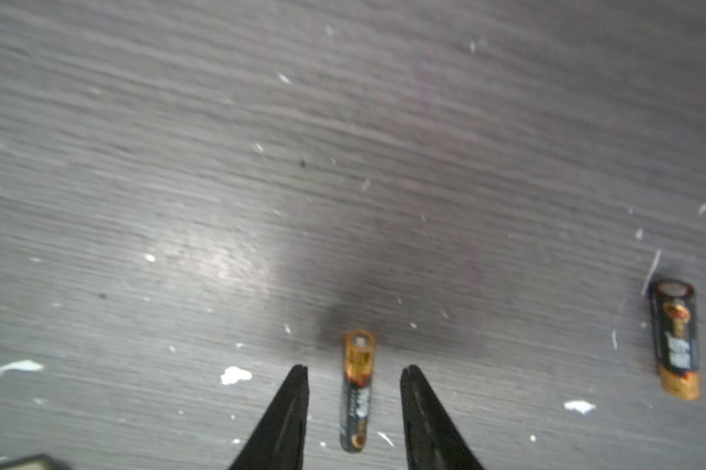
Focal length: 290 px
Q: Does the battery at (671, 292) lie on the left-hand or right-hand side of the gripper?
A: The battery at (671, 292) lies to the gripper's right.
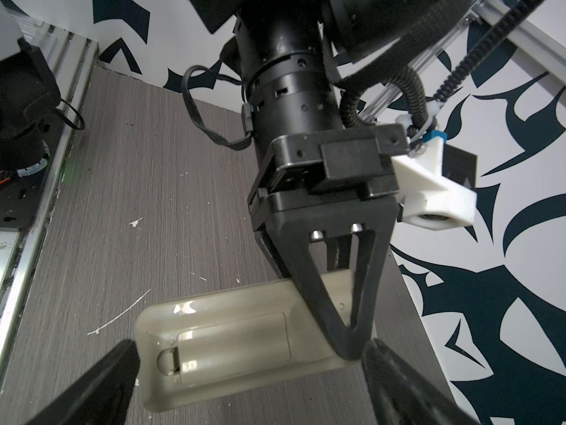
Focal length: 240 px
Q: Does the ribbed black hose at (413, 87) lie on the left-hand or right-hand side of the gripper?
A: The ribbed black hose at (413, 87) lies to the gripper's right.
